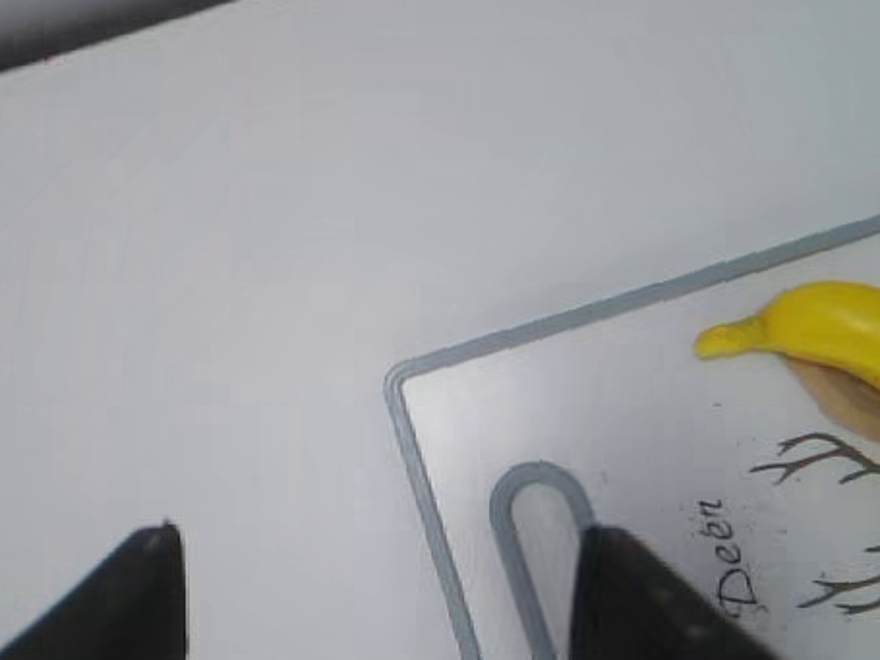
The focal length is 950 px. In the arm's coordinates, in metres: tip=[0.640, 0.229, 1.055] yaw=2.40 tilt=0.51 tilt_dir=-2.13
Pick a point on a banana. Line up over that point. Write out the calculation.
Banana: pixel (867, 331)
Spot straight below the gripper: (431, 520)
Offset right in the image ≈ 0.160 m
Offset up in the image ≈ 0.071 m
Image right, in the arm's axes = (cos(yaw), sin(yaw)) = (cos(2.40), sin(2.40)) = (-0.737, 0.675)
Image up, in the arm's axes = (-sin(yaw), cos(yaw)) = (-0.675, -0.737)
Move = offset right × image right + offset up × image up = 0.160 × (-0.737, 0.675) + 0.071 × (-0.675, -0.737) = (-0.166, 0.056) m
Goal = tip + move = (0.640, 0.229) + (-0.166, 0.056) = (0.474, 0.285) m
Distance to move = √((-0.166)² + 0.056²) = 0.175 m
Already lined up (within 0.02 m)? 0.175 ≥ 0.02, so no
